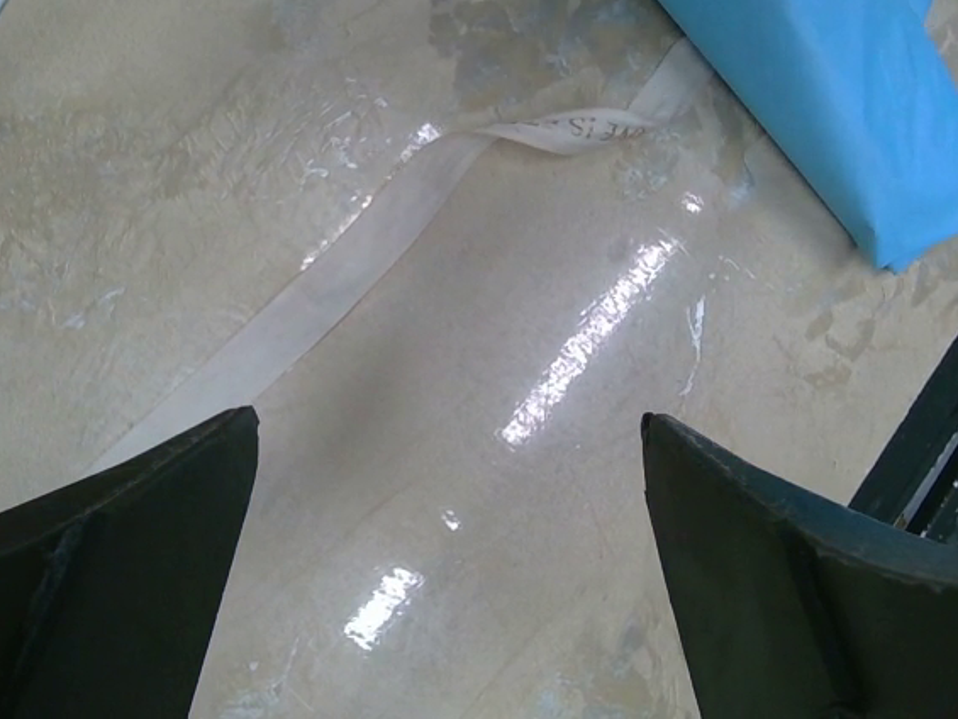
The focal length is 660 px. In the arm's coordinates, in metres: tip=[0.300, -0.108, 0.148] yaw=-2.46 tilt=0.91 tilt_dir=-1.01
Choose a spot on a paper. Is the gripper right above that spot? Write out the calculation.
Paper: at (802, 14)
Going straight down, the gripper lands at: (413, 393)
Gap right in the picture ≈ 0.155 m
Gap up in the picture ≈ 0.156 m
Picture right, in the arm's axes = (cos(yaw), sin(yaw)) = (cos(-2.46), sin(-2.46)) = (-0.777, -0.630)
Picture up, in the arm's axes = (-sin(yaw), cos(yaw)) = (0.630, -0.777)
Move = gap right × picture right + gap up × picture up = 0.155 × (-0.777, -0.630) + 0.156 × (0.630, -0.777) = (-0.022, -0.219) m
New position = tip + move = (0.300, -0.108) + (-0.022, -0.219) = (0.278, -0.327) m
Length of the move = √((-0.022)² + (-0.219)²) = 0.220 m
Lined up (within 0.02 m)? 0.220 ≥ 0.02, so no
